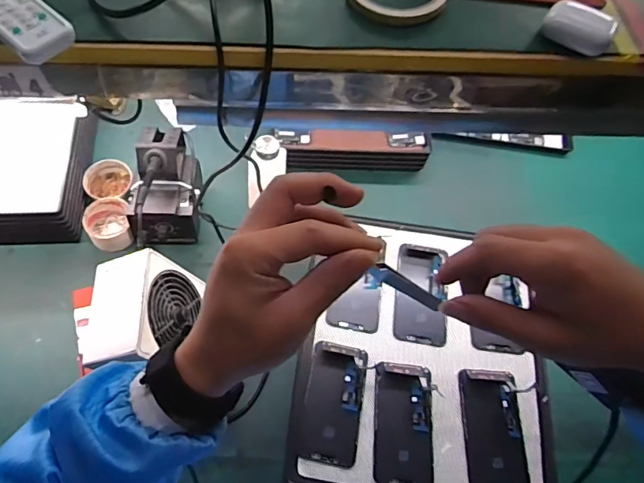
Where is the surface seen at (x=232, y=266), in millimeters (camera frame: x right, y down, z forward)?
(-50, 14, 253)

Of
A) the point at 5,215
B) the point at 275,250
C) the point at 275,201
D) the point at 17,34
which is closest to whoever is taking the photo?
the point at 275,250

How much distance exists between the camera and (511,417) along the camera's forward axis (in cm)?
59.9

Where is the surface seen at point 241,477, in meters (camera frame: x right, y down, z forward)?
(-0.119, 0.342, 0.659)

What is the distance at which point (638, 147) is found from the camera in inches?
39.49

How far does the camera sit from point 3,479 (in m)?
0.272

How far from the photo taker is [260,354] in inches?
10.29

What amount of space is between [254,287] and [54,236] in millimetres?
700

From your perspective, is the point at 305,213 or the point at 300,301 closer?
the point at 300,301

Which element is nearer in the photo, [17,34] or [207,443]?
[207,443]

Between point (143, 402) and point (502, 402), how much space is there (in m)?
0.478

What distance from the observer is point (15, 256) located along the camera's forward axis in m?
0.788

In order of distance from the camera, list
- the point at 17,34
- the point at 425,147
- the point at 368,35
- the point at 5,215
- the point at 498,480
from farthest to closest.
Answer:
the point at 425,147
the point at 5,215
the point at 498,480
the point at 368,35
the point at 17,34

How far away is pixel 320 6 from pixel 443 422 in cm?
48.9

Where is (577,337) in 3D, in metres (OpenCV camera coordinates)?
(0.138, 0.053, 0.276)

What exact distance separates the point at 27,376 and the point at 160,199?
1.175ft

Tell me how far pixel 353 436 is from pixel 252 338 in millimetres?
370

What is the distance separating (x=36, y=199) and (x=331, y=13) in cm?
58.6

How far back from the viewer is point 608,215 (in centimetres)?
108.0

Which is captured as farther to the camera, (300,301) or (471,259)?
(471,259)

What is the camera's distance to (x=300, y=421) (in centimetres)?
57.3

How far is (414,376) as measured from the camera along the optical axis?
603 mm

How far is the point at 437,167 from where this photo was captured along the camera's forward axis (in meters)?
0.976
